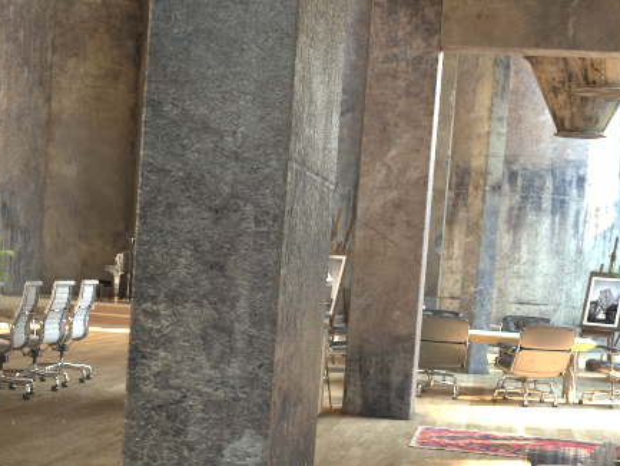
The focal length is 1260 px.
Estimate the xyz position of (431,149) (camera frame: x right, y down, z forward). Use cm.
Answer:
(107, -72, 1139)

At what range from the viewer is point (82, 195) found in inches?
1039

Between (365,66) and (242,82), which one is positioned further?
(365,66)

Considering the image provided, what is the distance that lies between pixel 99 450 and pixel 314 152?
458 cm

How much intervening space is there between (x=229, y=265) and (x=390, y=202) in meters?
7.72

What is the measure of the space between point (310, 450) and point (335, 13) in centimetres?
157

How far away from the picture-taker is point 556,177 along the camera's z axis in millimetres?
24490

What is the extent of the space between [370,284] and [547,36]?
2.62 meters

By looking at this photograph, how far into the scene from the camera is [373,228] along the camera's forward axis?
1137cm

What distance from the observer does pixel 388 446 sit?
9.49m

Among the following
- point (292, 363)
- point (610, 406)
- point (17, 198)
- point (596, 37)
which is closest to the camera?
point (292, 363)

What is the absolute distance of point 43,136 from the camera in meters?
25.8

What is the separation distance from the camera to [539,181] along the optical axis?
2446cm

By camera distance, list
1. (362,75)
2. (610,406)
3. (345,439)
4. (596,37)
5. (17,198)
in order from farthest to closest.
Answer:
(362,75), (17,198), (610,406), (596,37), (345,439)

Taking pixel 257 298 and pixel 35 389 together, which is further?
pixel 35 389

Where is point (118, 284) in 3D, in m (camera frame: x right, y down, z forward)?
(-3.65, 0.98, 23.80)

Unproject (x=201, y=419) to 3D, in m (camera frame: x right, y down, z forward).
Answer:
(-0.32, 0.55, 3.70)

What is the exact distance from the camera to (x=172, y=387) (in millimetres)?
3719

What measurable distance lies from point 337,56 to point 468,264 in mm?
12966

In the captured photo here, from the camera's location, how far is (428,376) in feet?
48.6

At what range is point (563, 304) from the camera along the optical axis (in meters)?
24.5

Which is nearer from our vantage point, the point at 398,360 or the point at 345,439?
the point at 345,439

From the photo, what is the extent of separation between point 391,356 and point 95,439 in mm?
3450
